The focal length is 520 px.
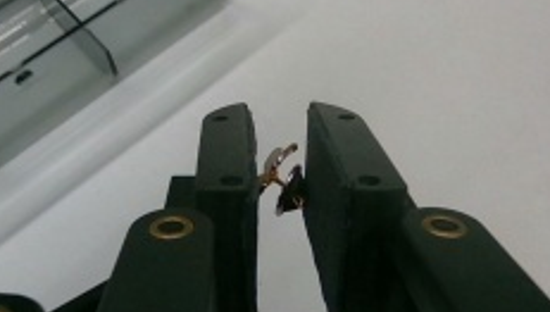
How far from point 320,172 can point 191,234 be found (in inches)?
1.25

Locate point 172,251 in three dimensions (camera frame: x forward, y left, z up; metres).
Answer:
(0.072, 0.014, -0.013)

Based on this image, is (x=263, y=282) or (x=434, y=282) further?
(x=263, y=282)

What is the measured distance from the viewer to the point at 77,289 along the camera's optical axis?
0.173m

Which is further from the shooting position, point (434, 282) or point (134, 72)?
point (134, 72)

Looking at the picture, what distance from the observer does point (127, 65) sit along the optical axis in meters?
0.206

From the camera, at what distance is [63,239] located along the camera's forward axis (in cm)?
18.1

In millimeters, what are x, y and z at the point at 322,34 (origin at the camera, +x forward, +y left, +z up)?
(223, -20, 52)

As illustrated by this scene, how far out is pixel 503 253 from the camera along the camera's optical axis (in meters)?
0.073

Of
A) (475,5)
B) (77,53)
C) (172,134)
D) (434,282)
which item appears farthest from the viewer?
(475,5)

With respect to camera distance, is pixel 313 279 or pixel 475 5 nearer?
pixel 313 279

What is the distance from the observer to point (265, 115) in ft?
0.674

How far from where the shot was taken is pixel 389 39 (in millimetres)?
224

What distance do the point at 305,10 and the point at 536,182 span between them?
11.6 cm

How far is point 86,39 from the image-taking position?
0.171 m

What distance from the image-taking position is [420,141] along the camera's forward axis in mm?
203

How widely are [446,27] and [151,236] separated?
7.48 inches

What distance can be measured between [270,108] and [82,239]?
87 millimetres

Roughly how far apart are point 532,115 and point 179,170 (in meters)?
0.140

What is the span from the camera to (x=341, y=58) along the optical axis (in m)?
0.218

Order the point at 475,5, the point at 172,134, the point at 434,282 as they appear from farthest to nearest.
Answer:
the point at 475,5 → the point at 172,134 → the point at 434,282

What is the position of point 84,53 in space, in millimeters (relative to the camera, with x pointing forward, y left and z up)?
(176, 66, 35)

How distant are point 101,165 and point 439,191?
0.417 ft
